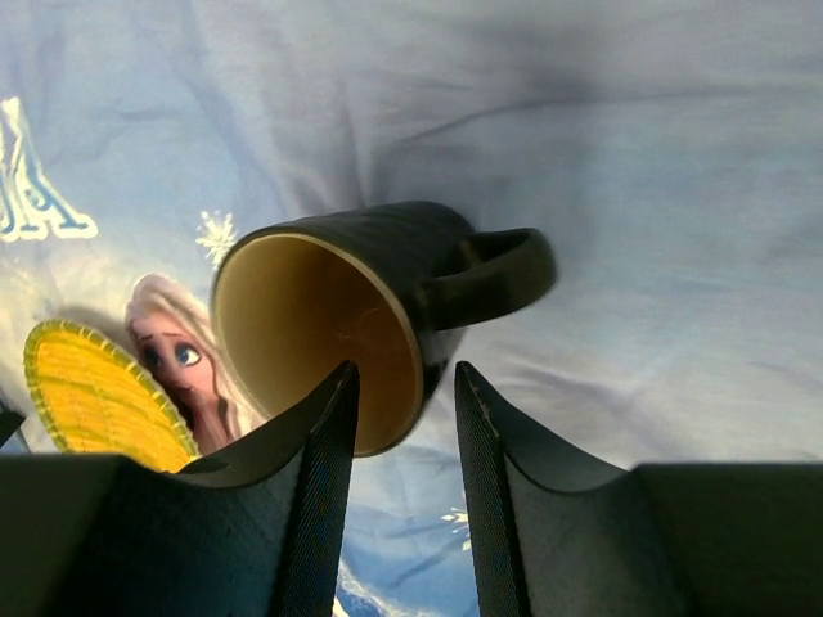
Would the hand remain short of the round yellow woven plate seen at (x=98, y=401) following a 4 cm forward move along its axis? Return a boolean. true
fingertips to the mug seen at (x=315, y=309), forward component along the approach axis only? Estimated 2.2 cm.
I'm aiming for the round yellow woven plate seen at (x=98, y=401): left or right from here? That's left.
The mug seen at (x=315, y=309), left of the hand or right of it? I'm going with left.
